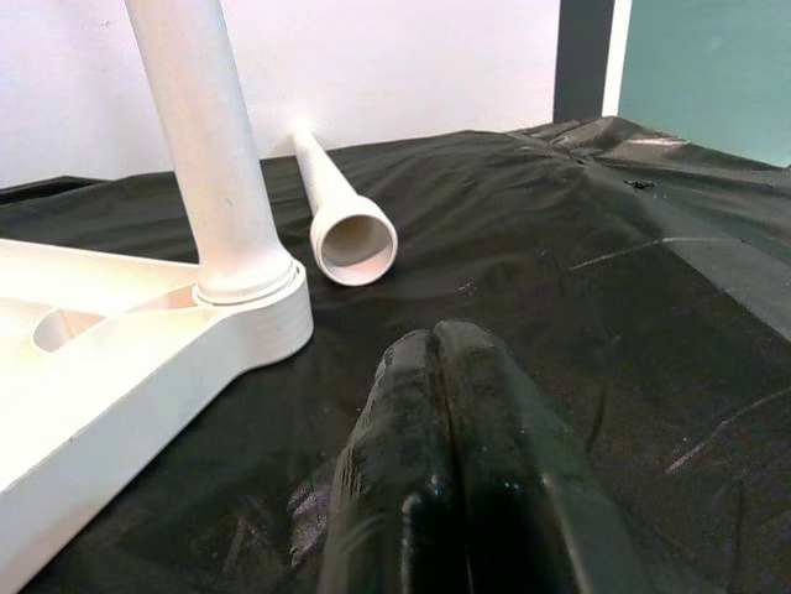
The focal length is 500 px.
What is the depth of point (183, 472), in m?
0.187
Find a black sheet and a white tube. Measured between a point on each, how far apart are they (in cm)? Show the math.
Black sheet: pixel (619, 248), depth ~ 30.5 cm
White tube: pixel (182, 36), depth ~ 17.7 cm
Offset in the image plane ~ 22.2 cm
Depth offset = 30.5 - 17.7 = 12.8 cm
Distance = sqrt(offset in the image plane**2 + depth offset**2) = sqrt(22.2**2 + 12.8**2) = 25.6 cm
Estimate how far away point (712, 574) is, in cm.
14.1
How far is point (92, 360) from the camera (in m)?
0.201
